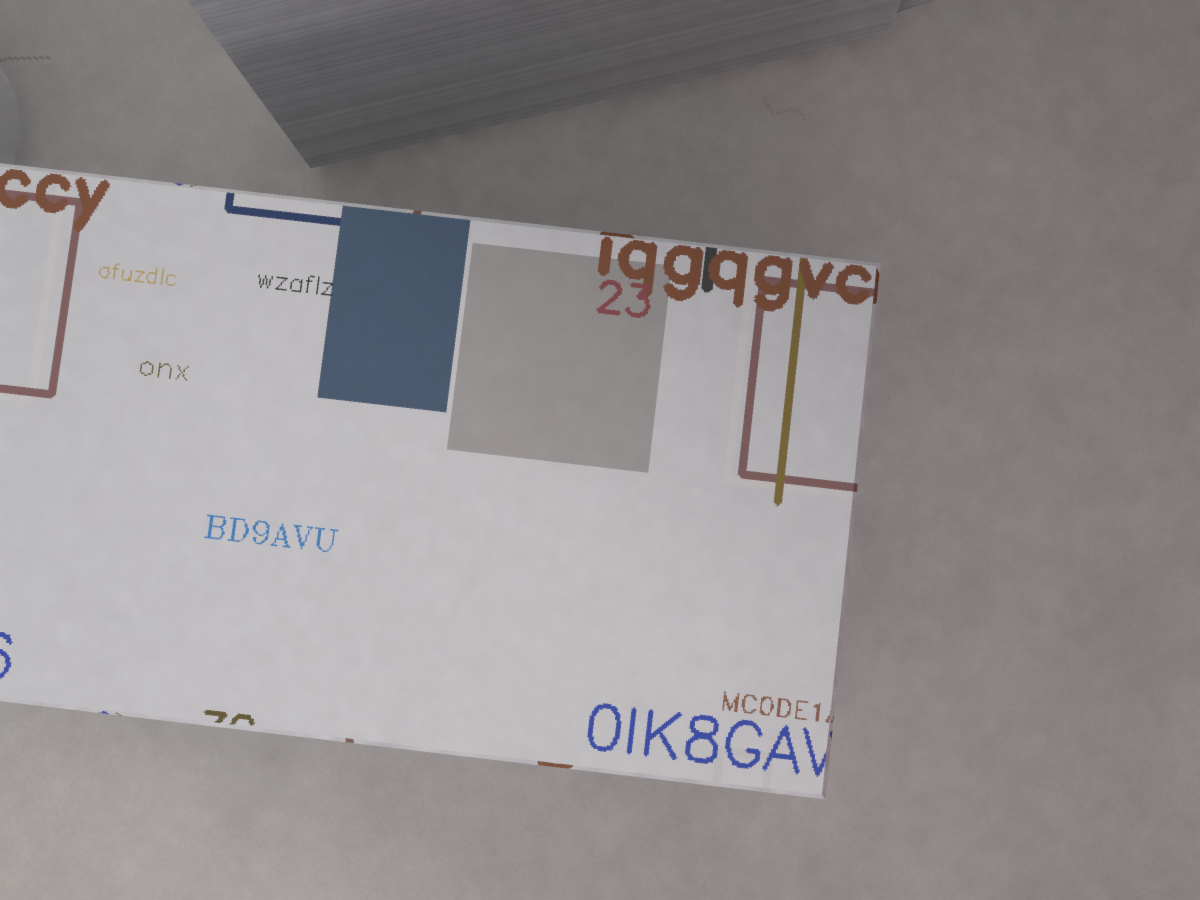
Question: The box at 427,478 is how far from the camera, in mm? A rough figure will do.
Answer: approx. 269 mm

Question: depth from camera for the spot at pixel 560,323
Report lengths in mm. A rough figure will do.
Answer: approx. 271 mm

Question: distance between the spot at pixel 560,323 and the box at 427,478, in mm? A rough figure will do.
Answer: approx. 36 mm

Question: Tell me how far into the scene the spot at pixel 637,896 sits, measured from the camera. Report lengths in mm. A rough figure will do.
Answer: approx. 352 mm

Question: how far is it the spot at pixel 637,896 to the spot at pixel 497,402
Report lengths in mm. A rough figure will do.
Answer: approx. 141 mm

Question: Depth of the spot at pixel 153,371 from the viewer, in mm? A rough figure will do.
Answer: approx. 271 mm

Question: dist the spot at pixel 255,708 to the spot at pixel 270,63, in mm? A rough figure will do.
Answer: approx. 122 mm

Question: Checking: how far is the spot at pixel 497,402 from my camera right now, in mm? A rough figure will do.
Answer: approx. 270 mm

